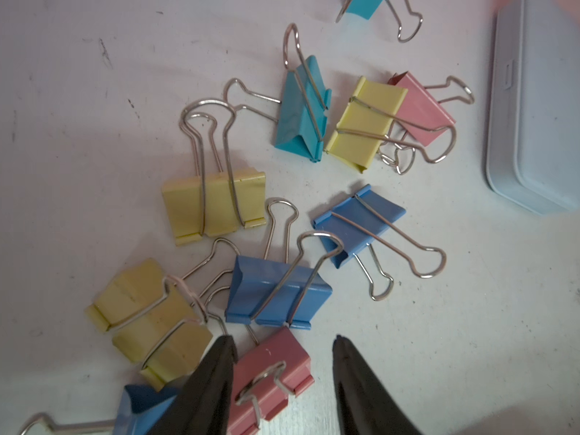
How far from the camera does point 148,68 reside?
0.446ft

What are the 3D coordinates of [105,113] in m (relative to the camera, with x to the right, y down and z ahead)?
(-0.100, -0.053, 0.126)

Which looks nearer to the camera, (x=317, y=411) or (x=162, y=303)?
(x=162, y=303)

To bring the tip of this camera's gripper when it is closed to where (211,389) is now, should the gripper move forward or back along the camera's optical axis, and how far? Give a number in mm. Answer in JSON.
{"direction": "back", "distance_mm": 25}

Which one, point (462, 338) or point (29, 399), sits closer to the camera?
point (29, 399)

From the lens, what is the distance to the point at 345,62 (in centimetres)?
18.6

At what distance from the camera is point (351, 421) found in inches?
3.00

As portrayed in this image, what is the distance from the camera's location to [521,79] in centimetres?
21.8

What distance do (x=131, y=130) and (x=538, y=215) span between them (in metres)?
0.35

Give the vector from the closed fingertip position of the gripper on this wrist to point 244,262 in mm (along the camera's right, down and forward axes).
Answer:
(-21, -27, 32)

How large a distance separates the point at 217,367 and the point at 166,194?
7.4 cm

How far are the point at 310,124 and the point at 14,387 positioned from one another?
18.7 cm

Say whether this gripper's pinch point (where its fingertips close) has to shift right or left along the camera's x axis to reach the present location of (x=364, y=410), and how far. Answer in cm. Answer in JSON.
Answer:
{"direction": "right", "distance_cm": 2.3}

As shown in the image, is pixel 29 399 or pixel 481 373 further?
pixel 481 373

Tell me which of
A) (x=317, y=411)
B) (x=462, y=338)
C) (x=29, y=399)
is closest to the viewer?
(x=29, y=399)

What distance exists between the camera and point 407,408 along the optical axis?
0.17 m

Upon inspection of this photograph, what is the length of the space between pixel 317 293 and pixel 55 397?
12.9 cm

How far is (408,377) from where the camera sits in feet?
0.57

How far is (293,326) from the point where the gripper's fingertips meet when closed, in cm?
4.9

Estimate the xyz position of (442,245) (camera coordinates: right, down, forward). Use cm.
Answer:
(12.1, 2.1, 19.9)

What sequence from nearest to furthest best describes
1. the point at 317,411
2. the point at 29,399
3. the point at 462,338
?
the point at 29,399
the point at 317,411
the point at 462,338

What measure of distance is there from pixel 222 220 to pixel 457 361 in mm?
201

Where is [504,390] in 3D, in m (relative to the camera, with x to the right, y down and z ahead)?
(0.171, 0.130, 0.203)

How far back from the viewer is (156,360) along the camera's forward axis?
0.363 ft

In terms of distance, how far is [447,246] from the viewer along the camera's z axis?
0.20m

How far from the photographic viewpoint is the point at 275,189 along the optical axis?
0.15 m

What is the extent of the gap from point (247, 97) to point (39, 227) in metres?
0.13
